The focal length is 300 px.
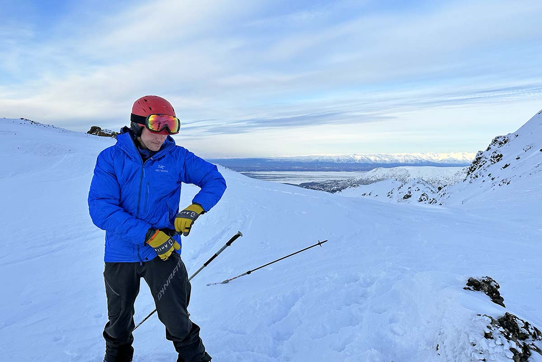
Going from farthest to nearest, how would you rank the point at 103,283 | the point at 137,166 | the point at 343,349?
1. the point at 103,283
2. the point at 343,349
3. the point at 137,166

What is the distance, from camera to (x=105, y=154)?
9.77ft

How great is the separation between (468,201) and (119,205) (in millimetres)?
30918

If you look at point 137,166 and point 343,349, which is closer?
point 137,166

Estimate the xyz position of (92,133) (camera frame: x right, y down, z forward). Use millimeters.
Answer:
(-26591, -7093, 45344)

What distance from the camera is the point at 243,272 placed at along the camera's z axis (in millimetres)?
6598

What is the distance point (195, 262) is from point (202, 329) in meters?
2.90

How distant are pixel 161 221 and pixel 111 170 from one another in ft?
2.28

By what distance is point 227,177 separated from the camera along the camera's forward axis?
19984mm

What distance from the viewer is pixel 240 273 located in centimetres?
657

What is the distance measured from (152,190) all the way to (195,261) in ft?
15.1

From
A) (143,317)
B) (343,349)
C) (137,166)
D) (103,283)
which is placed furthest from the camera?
(103,283)

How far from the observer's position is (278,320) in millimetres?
4668

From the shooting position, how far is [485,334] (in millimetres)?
3219

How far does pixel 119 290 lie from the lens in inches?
122

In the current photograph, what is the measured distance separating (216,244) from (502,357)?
6.51m

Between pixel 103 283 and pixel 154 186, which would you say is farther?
pixel 103 283

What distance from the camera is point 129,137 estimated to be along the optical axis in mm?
3041

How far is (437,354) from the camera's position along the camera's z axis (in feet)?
11.5

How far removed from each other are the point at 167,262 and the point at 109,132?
48.3 meters

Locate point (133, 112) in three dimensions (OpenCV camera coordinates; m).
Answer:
(-1.39, -0.69, 3.08)

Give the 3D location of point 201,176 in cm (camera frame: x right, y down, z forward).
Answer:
(-80, -5, 347)

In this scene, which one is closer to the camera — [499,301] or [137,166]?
[137,166]
